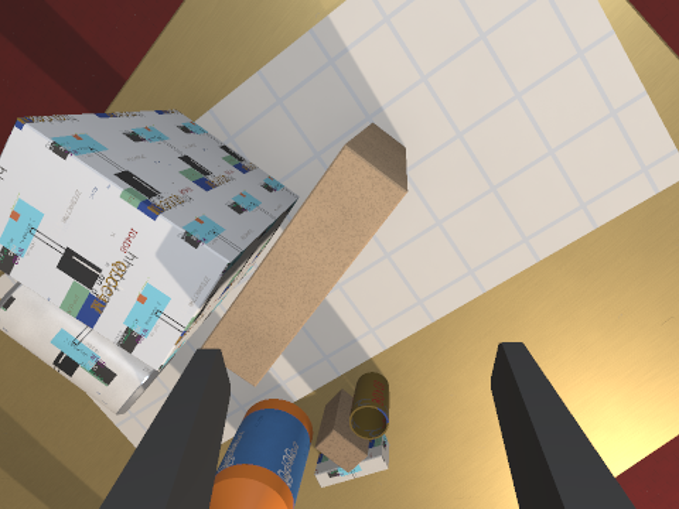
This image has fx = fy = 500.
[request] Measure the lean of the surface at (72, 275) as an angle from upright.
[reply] 90 deg
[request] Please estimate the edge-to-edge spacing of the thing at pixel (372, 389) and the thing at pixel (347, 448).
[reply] 0.4 cm
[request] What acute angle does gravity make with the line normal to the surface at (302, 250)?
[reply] 0 deg
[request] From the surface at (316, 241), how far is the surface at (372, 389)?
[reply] 23.1 cm
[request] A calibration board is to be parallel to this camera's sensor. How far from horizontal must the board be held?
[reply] 19 deg
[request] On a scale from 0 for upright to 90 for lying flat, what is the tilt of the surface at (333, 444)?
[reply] 89 deg
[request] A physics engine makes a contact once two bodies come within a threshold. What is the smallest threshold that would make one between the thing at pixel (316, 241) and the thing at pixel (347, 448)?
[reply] 11.7 cm
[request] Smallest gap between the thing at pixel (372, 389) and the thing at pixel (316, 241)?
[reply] 10.6 cm
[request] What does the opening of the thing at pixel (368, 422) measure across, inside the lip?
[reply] 2.8 cm
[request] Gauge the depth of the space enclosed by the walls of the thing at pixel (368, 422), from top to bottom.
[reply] 4.7 cm
